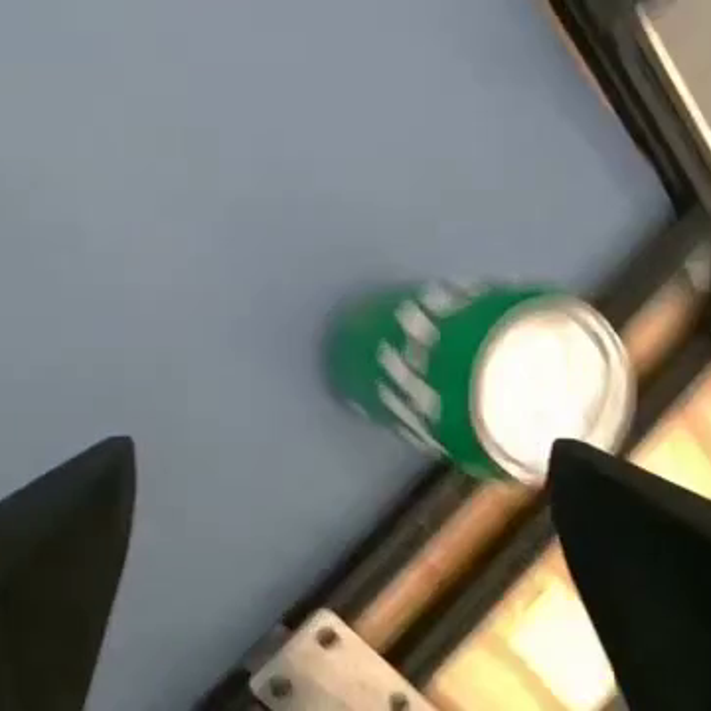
How far left or right of the fingertips is the green Sprite can? [cm] Answer: right by 3.8
find the forward offset of the green Sprite can from the fingertips along the approach axis
[cm] Answer: 5.4
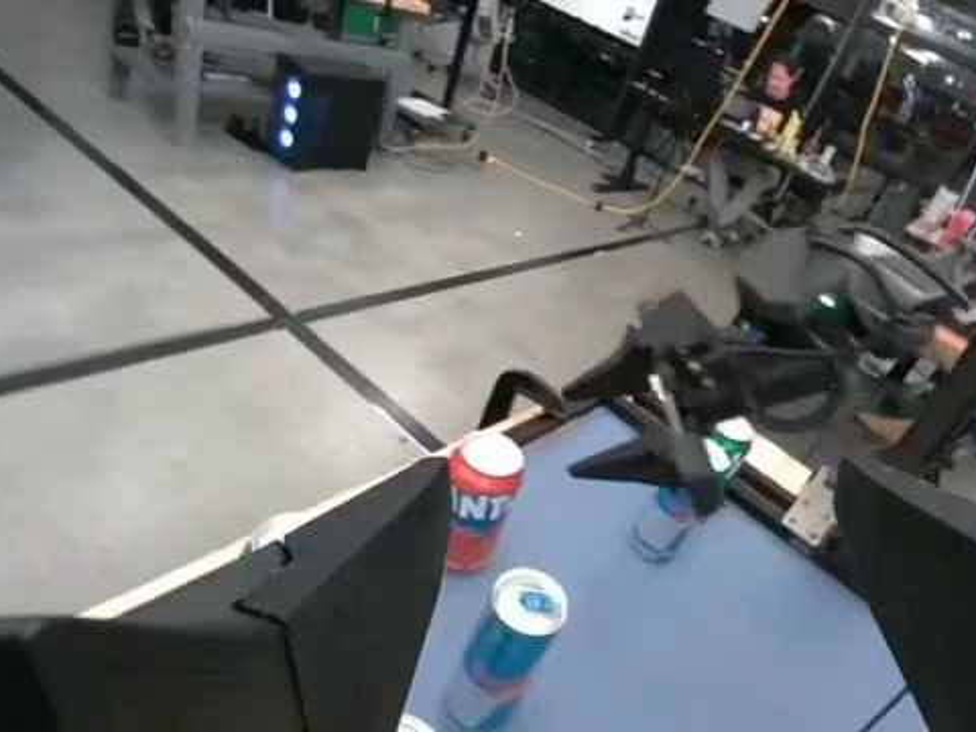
How far left or right of the fingertips is the blue can @ <525, 613>? [cm] Answer: left by 4.9
find the forward offset of the red can @ <489, 456> from the fingertips along the approach axis
[cm] Answer: 38.5
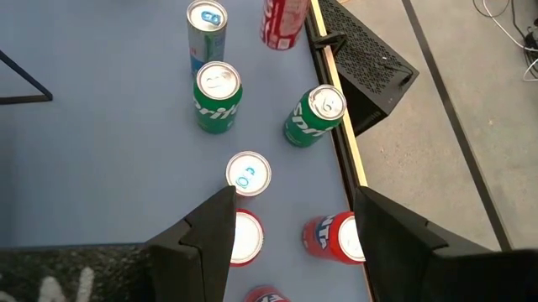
How far left or right of the fingertips is the red can @ <331, 242>? [cm] Answer: right by 6.1
find the forward offset of the small blue can @ <206, 12> from the fingertips along the approach axis
[cm] Answer: 30.3
